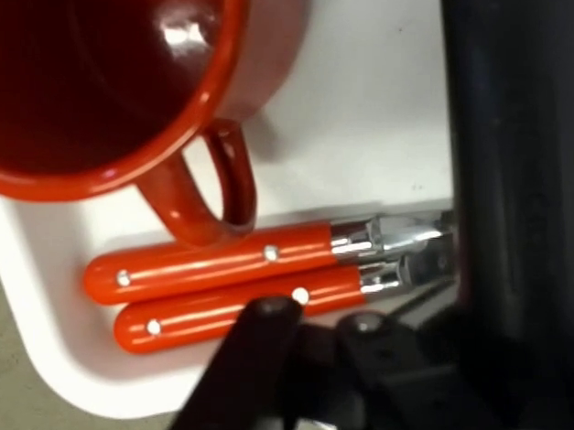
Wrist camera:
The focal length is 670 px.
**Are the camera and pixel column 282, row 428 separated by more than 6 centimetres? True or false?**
True

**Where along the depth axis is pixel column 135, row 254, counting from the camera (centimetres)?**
About 23.1 centimetres.

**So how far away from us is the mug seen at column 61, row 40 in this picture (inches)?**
8.7 inches from the camera.

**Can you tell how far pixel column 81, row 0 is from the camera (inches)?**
It's 8.8 inches away.

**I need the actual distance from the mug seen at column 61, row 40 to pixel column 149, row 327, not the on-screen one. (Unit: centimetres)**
Straight line: 9.6 centimetres.

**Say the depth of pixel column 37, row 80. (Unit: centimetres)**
Pixel column 37, row 80 sits about 20.2 centimetres away.

